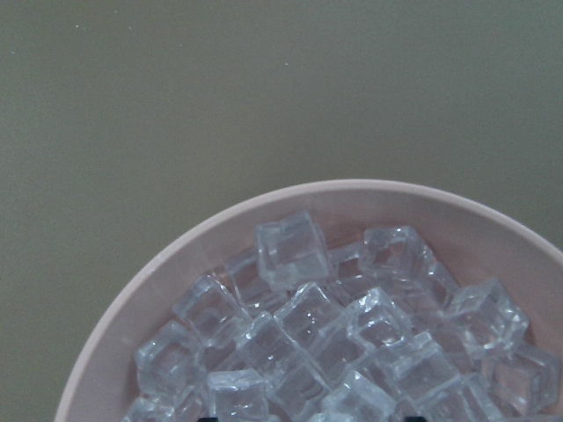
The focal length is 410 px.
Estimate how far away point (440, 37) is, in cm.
24.4
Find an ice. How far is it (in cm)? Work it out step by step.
Pixel: (290, 243)
Edges: (258, 263), (324, 242)
Apparent size = √((324 − 258)² + (263 − 242)²) = 69 px
Real size ≈ 2.7 cm
Distance = focal length × real size ÷ apparent size = 410 × 2.7 ÷ 69 = 16.0 cm
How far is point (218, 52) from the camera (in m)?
0.247
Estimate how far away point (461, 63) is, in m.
0.242
